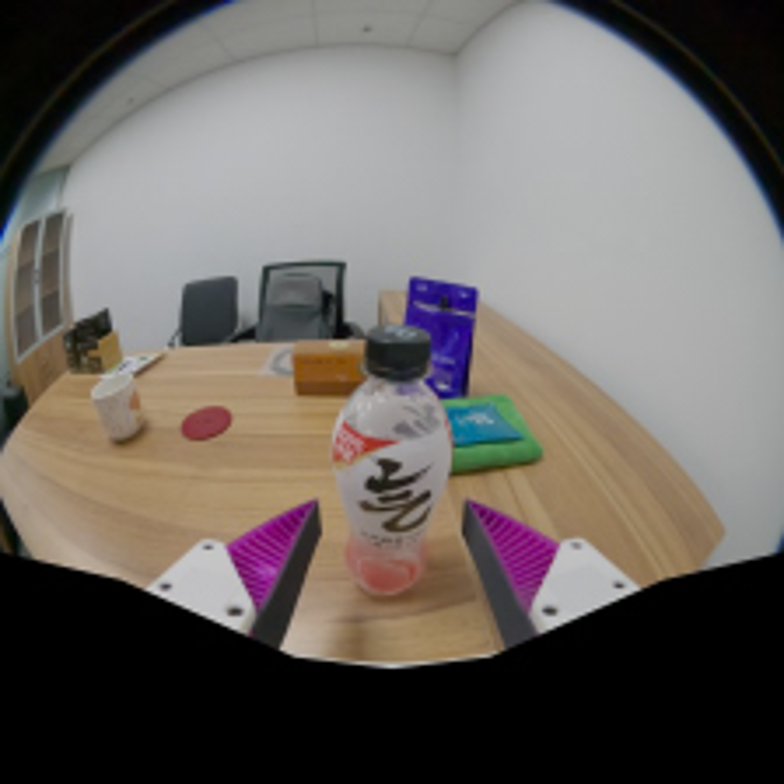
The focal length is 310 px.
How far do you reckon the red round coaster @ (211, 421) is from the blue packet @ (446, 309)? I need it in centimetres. 40.5
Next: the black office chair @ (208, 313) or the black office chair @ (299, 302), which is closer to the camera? black office chair @ (299, 302)
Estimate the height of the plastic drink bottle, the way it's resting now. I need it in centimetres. 20.9
